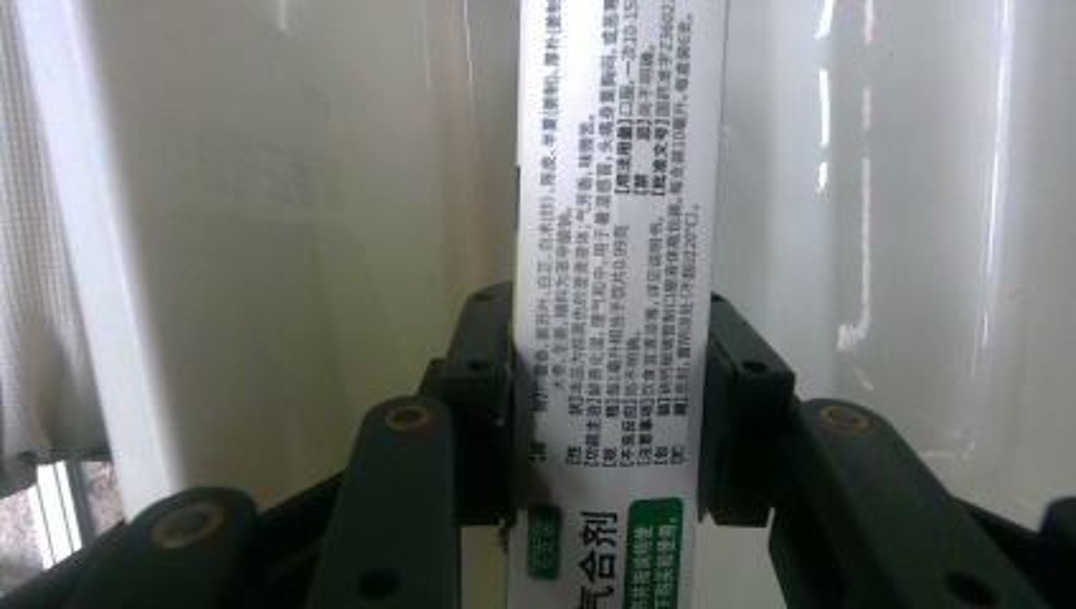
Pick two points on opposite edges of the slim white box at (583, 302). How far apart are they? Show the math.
Real size: about 2.9 cm
Opposite edges: (512, 301), (708, 306)
Size in pixels = sqrt((708 - 512)^2 + (306 - 301)^2) = 196 px
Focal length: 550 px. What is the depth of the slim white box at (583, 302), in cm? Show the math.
Distance = focal length * real size / size in pixels = 550 * 2.9 / 196 = 8.1 cm
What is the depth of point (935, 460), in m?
0.18
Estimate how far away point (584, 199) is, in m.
0.08
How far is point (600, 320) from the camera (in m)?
0.08
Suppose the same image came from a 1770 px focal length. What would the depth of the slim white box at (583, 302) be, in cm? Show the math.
Distance = focal length * real size / size in pixels = 1770 * 2.9 / 196 = 26.2 cm
